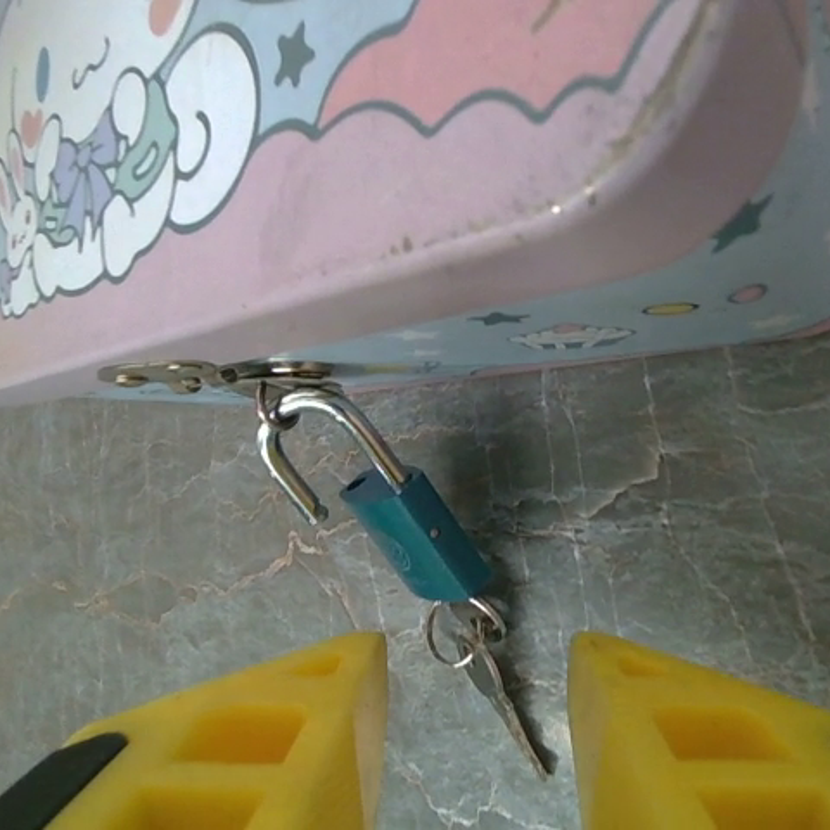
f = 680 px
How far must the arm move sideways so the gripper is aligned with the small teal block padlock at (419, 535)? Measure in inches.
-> left 0.4 inches
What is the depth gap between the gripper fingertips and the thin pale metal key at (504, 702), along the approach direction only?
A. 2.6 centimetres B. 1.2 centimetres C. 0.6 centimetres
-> A.
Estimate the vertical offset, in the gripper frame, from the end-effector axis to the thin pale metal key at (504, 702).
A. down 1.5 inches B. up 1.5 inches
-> A.
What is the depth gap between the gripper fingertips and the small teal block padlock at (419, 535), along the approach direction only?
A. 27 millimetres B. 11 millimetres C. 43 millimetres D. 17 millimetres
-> A.
